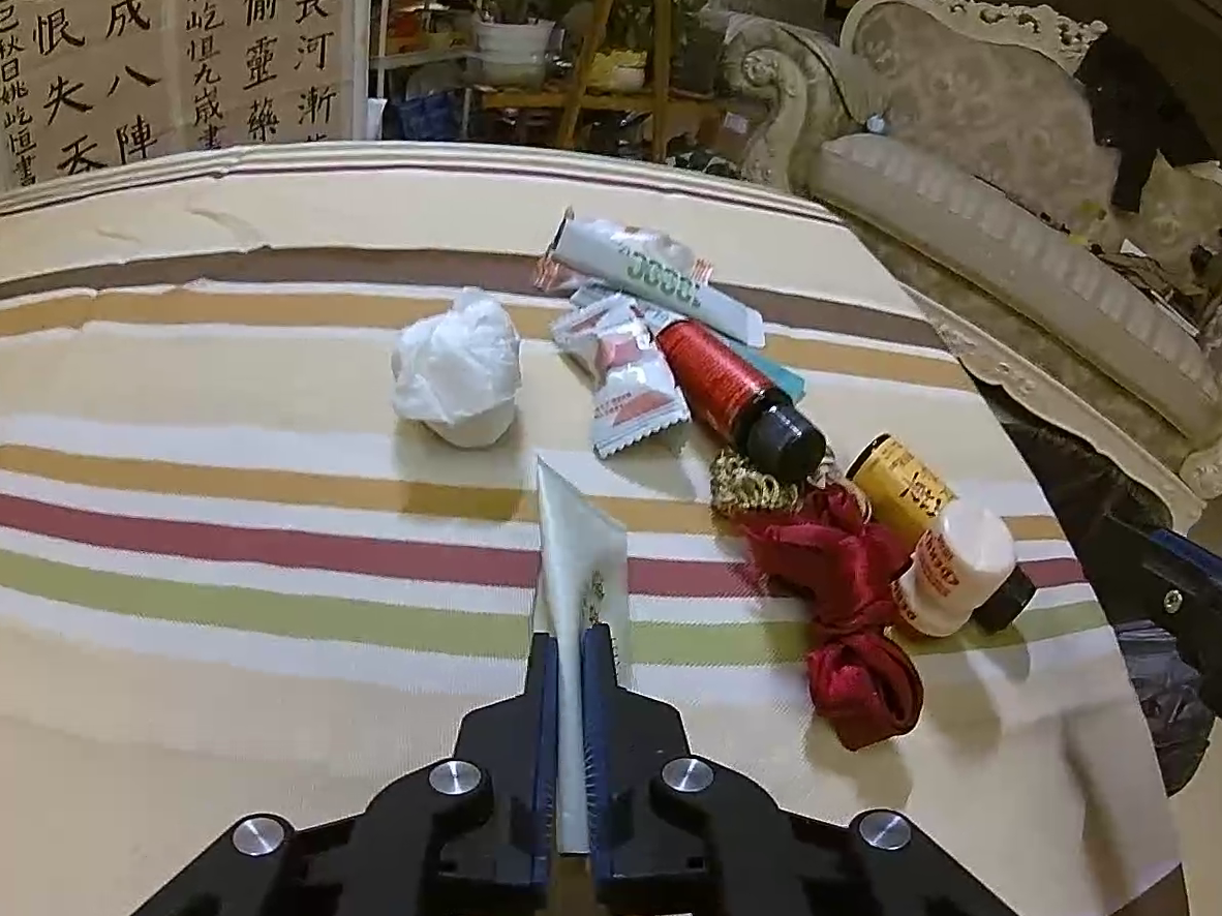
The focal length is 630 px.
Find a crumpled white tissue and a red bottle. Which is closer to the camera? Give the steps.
Crumpled white tissue: pixel (456, 371), depth ~ 16.5 cm
Red bottle: pixel (731, 385), depth ~ 18.5 cm
Comparison: 16.5 < 18.5
Answer: crumpled white tissue
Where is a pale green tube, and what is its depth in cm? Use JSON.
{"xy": [577, 547], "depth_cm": 13.3}
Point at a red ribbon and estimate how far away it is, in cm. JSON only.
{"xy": [851, 617], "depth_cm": 13.5}
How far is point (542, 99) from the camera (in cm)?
105.1
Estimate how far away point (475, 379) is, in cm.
16.5
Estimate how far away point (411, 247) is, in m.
0.266
